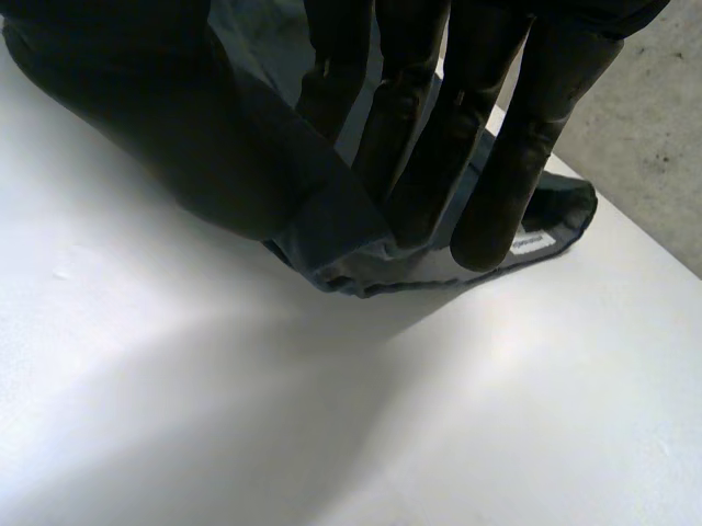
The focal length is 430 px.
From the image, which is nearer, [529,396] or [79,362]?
[79,362]

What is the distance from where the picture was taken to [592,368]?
0.34m

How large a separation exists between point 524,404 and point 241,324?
0.650 ft

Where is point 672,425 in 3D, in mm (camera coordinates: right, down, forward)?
(255, 130, 335)

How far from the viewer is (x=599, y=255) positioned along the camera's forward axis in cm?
44.5

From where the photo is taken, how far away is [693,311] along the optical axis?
448 millimetres

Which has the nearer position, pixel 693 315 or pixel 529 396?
pixel 529 396

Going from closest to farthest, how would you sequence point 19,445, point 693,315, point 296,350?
point 19,445 < point 296,350 < point 693,315

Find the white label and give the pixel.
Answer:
[528,242]

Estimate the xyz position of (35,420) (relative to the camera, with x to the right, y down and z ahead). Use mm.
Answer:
(-145, 75, 200)

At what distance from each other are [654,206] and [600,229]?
0.407 ft

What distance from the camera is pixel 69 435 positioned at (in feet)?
0.66

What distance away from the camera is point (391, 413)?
0.847 ft

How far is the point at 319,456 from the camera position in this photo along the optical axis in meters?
0.23

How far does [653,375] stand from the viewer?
0.36m

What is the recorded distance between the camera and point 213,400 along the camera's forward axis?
0.23 meters

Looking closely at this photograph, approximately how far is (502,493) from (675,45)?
54.1cm

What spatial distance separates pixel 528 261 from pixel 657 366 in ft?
0.46
